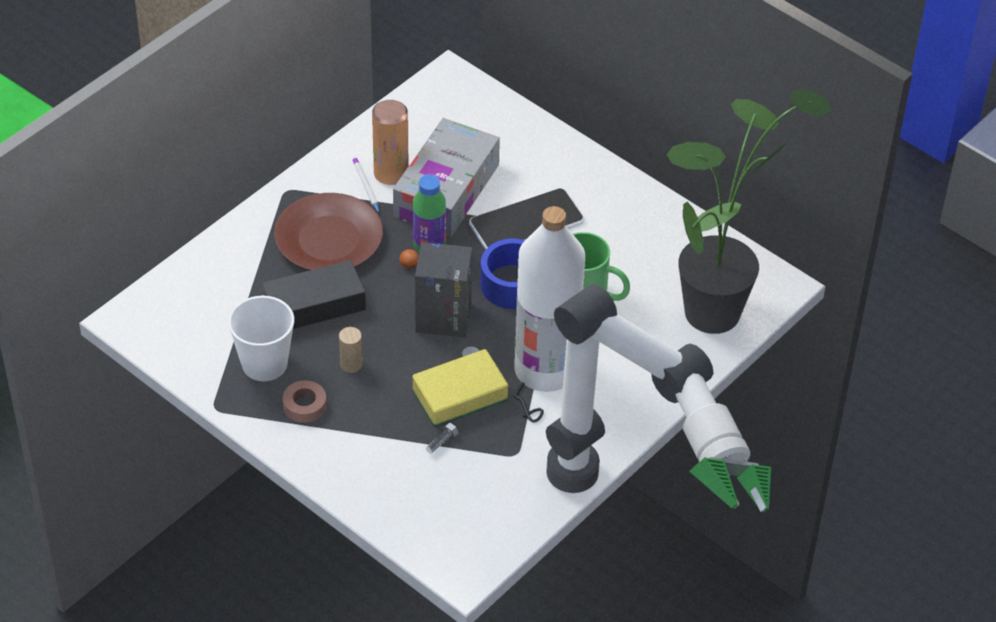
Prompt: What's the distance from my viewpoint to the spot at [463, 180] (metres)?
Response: 3.51m

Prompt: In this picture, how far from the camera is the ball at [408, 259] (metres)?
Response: 3.45m

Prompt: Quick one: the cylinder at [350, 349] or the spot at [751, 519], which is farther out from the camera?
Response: The spot at [751, 519]

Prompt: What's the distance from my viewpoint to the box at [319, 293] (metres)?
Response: 3.38m

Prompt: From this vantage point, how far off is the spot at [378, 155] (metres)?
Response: 3.54m

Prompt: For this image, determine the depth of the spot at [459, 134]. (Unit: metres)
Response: 3.57m

